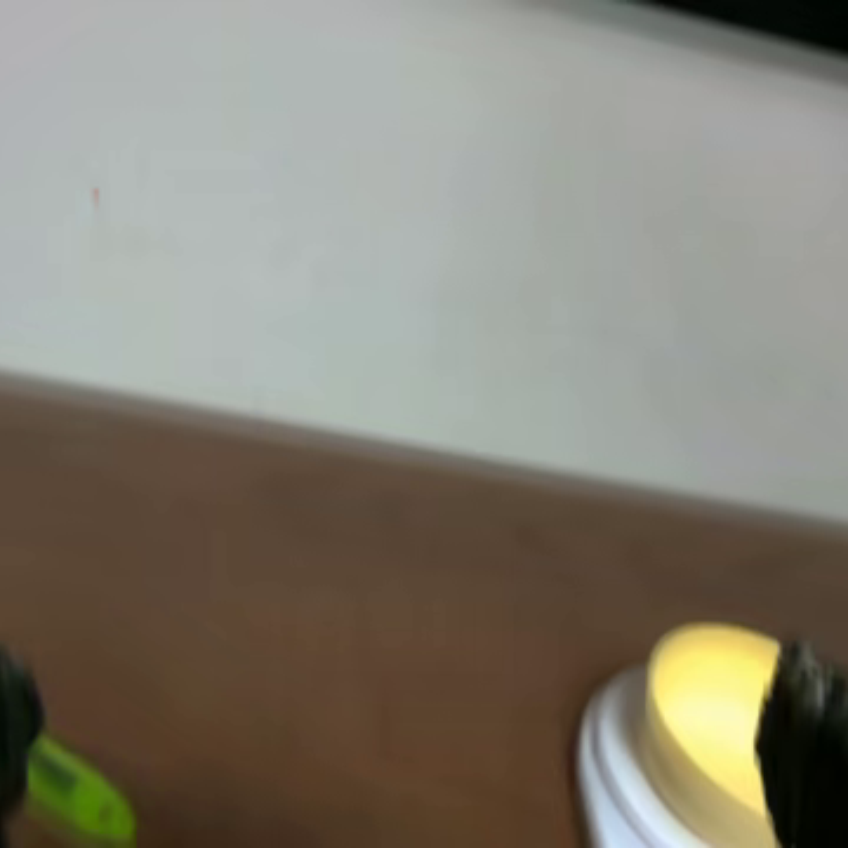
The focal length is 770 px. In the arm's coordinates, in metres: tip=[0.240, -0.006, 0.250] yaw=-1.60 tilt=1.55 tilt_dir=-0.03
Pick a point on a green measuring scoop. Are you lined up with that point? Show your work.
Green measuring scoop: at (74, 792)
Spot straight below the gripper: below the picture
Error right in the picture ≈ -0.094 m
Error up in the picture ≈ 0.151 m
Picture right, in the arm's axes = (cos(yaw), sin(yaw)) = (cos(-1.60), sin(-1.60)) = (-0.029, -1.000)
Picture up, in the arm's axes = (-sin(yaw), cos(yaw)) = (1.000, -0.029)
Move = error right × picture right + error up × picture up = -0.094 × (-0.029, -1.000) + 0.151 × (1.000, -0.029) = (0.154, 0.090) m
Target = tip + move = (0.240, -0.006) + (0.154, 0.090) = (0.394, 0.084) m
Distance to move = √(0.154² + 0.090²) = 0.178 m
Lined up (within 0.02 m)? 0.178 ≥ 0.02, so no
